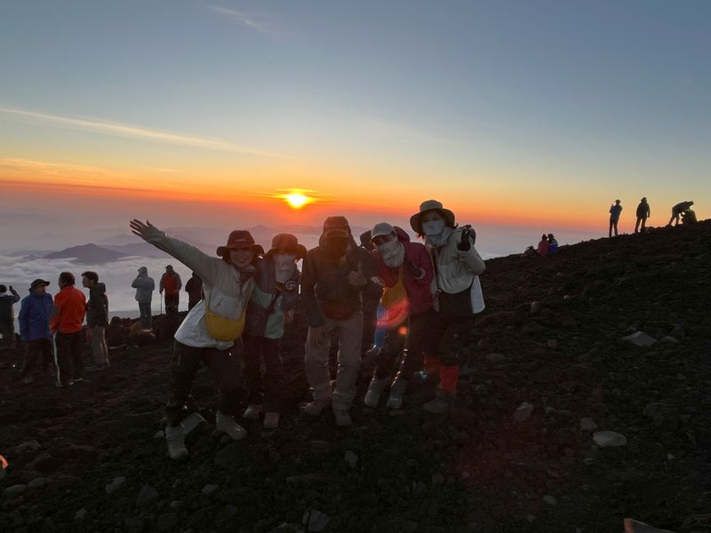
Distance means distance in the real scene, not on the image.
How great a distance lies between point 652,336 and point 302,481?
17.7 feet

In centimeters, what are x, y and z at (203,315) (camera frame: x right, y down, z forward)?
(-149, 48, 410)

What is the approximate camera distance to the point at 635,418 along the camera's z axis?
14.2 ft

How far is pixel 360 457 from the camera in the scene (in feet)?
13.2

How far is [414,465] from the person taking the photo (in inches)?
153

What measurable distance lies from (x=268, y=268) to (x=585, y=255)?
494 inches

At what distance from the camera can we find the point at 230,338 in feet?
13.3

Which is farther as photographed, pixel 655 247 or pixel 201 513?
pixel 655 247

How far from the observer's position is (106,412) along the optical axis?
19.7 feet

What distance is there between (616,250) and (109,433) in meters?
13.9

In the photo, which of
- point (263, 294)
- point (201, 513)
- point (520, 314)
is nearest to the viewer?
point (201, 513)

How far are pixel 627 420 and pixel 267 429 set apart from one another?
148 inches

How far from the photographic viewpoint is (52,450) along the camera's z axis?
473cm

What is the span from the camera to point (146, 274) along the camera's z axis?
40.7 feet

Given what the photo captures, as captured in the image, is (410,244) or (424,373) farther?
(424,373)

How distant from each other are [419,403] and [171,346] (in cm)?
808

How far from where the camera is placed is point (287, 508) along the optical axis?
138 inches

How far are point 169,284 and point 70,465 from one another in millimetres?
8399

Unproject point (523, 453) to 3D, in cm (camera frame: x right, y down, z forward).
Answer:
(161, 179, 401)

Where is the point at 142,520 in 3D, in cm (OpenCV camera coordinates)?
(-180, 215, 354)

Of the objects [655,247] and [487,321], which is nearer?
[487,321]

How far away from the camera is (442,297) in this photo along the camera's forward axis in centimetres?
455

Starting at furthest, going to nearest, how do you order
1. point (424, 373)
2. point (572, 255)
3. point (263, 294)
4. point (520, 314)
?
1. point (572, 255)
2. point (520, 314)
3. point (424, 373)
4. point (263, 294)
